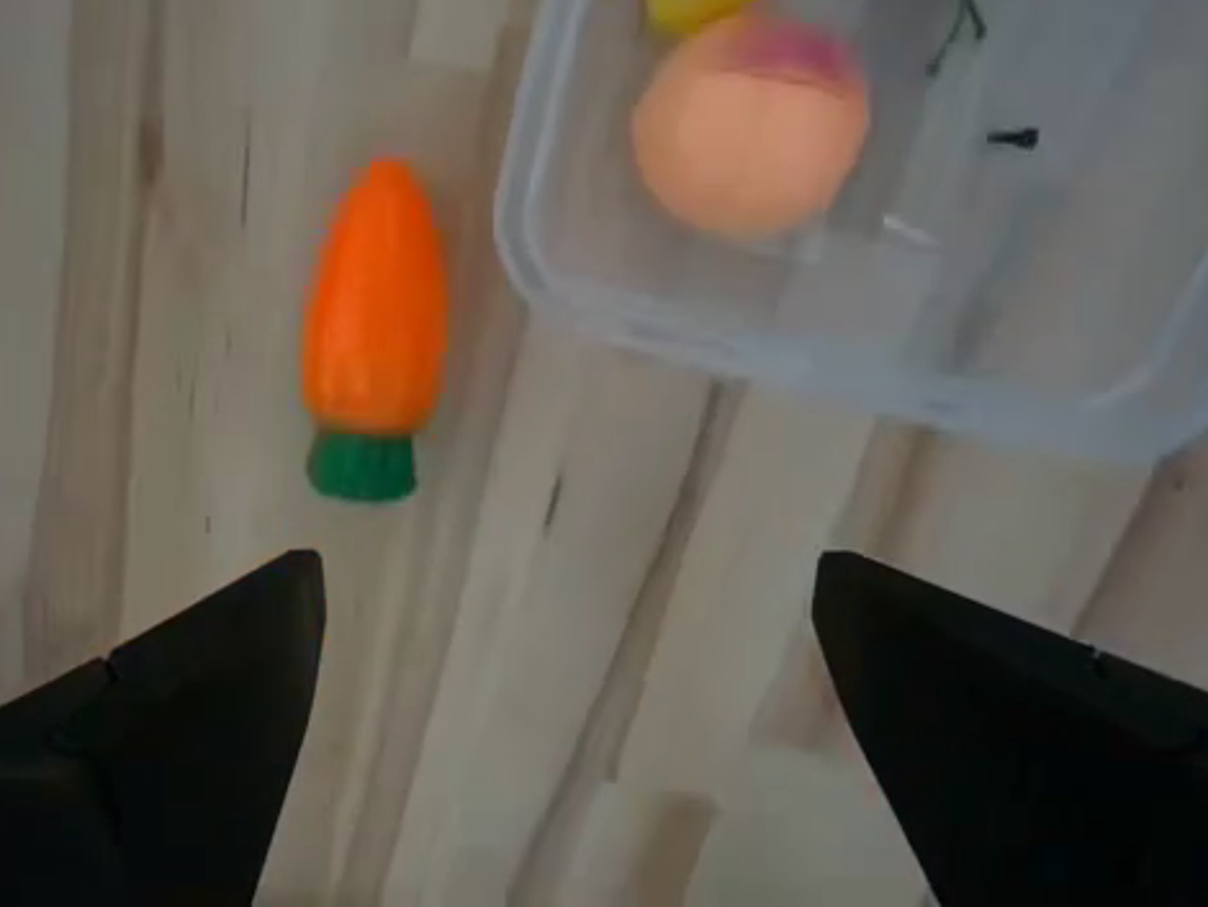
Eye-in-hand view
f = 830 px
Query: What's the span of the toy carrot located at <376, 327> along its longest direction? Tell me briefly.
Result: Looks like 9 centimeters.
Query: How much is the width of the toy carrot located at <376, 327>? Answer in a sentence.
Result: It's about 4 centimeters across.
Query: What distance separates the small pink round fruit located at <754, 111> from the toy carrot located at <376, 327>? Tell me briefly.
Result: Looks like 10 centimeters.
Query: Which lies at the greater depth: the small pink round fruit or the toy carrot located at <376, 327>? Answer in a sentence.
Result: The toy carrot is more distant.
